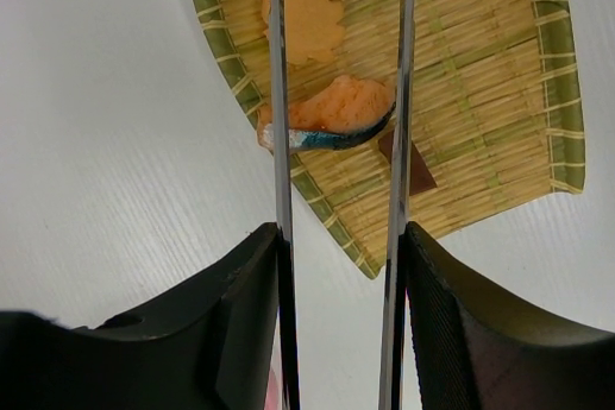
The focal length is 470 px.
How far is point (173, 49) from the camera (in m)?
0.256
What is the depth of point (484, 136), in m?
0.248
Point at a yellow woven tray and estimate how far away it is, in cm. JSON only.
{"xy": [485, 67], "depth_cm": 24.4}
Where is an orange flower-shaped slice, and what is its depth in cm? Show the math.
Pixel: (303, 19)
Edge pixels: (286, 22), (341, 20)
Apparent size = √((341 - 286)² + (22 - 20)²) = 55 px
Real size ≈ 2.8 cm
Distance from the camera = focal length · real size / apparent size = 470 · 2.8 / 55 = 23.9 cm
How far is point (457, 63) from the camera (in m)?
0.247
